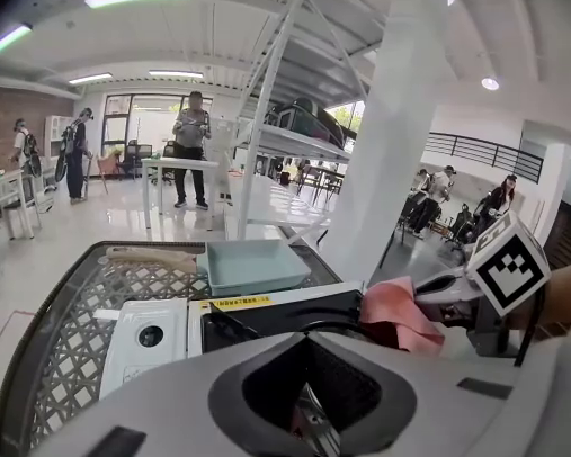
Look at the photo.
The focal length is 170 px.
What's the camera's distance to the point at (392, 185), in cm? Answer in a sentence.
In camera coordinates, the point at (392, 185) has a depth of 63.4 cm.
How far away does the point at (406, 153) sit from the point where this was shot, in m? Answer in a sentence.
Measured from the camera, the point at (406, 153) is 0.589 m away.
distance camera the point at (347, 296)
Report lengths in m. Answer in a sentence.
Looking through the camera, the point at (347, 296) is about 0.220 m away.
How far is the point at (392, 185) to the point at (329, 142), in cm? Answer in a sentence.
Between the point at (392, 185) and the point at (329, 142), the distance is 39.5 cm.
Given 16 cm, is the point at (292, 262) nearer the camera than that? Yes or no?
no
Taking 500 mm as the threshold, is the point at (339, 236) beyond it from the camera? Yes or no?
yes
